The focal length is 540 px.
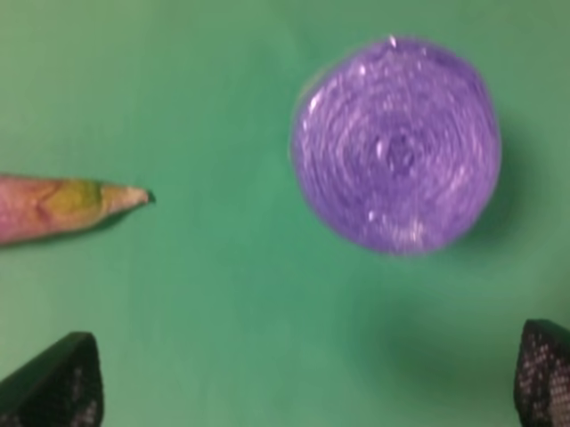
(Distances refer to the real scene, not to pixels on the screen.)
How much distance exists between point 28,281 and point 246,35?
17.2 centimetres

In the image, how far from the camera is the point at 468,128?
15.6 centimetres

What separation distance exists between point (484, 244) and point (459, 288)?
2.7 cm

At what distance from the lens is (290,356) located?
299 mm

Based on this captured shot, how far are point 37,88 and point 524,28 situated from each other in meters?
0.239

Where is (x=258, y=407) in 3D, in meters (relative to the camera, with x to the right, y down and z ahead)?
(-0.015, 0.108, 0.306)

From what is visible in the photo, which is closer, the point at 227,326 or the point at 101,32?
the point at 101,32

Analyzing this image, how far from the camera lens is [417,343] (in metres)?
0.297

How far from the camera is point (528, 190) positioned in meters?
0.280

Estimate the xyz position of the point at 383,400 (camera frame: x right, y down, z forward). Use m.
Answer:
(0.054, 0.104, 0.304)

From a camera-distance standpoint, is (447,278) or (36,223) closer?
(36,223)

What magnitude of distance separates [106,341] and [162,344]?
3.0cm

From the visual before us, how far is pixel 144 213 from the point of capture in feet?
0.928

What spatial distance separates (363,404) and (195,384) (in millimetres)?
94

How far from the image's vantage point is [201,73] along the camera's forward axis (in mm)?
268

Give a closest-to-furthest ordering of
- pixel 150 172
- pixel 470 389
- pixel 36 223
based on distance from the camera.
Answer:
pixel 36 223, pixel 150 172, pixel 470 389

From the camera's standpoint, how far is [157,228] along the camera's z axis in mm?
284

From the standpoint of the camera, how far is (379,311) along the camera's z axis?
293mm

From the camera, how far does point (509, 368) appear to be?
0.300m

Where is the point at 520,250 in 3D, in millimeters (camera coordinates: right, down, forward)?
(122, 19, 286)

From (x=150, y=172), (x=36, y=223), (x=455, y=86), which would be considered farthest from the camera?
(x=150, y=172)

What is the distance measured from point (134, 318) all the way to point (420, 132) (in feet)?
0.657
